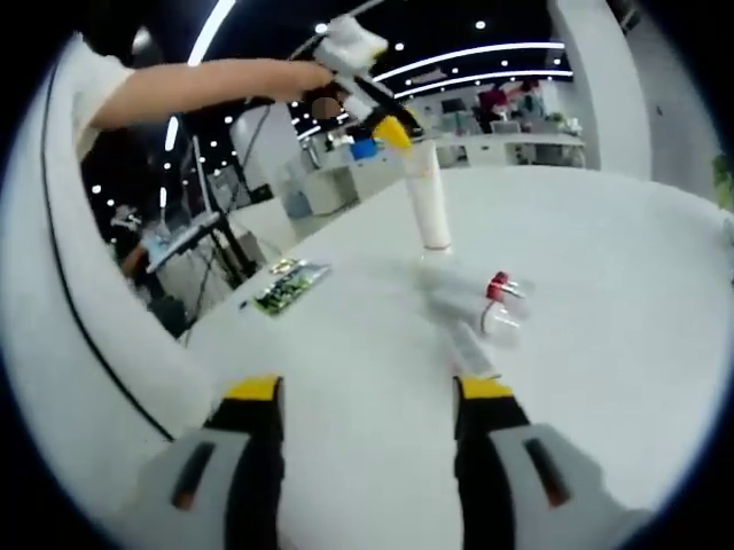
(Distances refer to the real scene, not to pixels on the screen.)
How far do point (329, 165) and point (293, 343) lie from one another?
3521 mm

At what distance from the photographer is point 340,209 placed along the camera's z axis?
3855 millimetres

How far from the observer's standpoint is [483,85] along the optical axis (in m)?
3.607

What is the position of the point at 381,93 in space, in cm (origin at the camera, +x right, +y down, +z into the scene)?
(1.8, -25.5, 27.1)

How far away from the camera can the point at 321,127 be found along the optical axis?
15.352 ft

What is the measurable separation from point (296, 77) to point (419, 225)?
27.2cm

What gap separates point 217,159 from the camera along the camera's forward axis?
13.038 ft

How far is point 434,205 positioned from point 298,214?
4.428m

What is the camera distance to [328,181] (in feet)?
11.941

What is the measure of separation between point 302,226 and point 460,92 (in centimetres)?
454.2

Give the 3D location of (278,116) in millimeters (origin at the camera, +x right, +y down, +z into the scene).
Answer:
(-1761, -3050, 3718)

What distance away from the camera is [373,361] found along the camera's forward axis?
9.67 inches

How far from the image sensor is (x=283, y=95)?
237 mm

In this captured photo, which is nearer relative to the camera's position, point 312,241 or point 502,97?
point 312,241

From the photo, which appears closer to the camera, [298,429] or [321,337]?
[298,429]

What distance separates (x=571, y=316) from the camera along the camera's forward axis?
19.0cm

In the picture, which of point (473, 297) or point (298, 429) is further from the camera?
point (473, 297)
